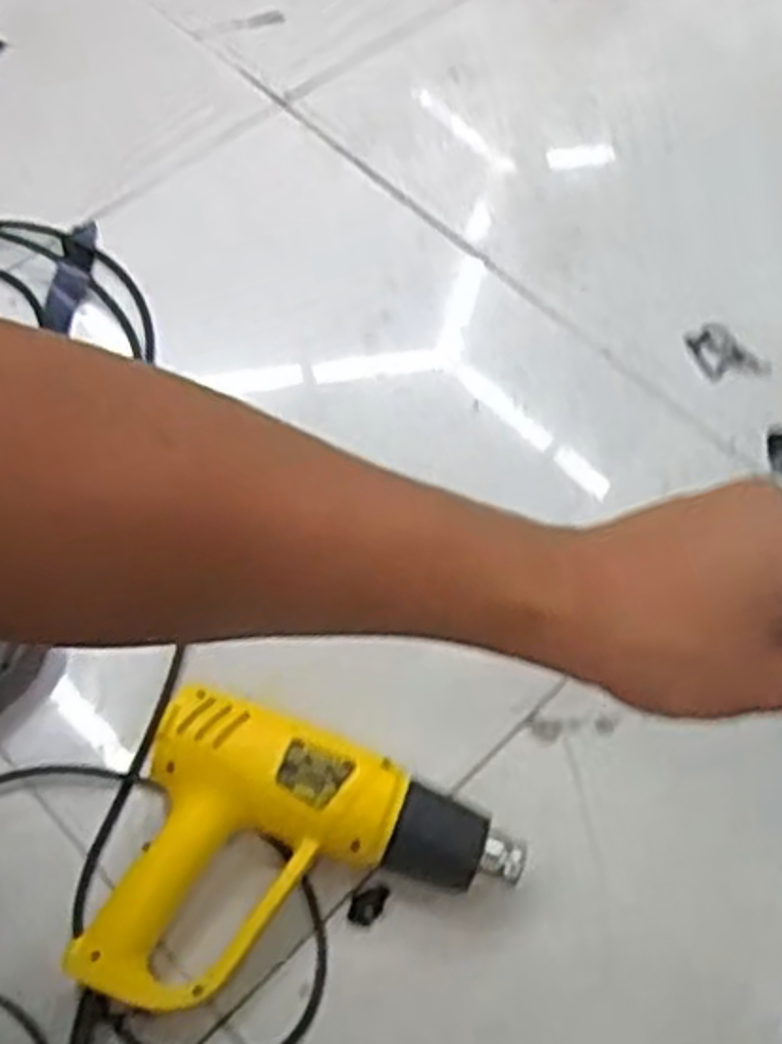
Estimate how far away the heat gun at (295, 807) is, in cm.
73.3
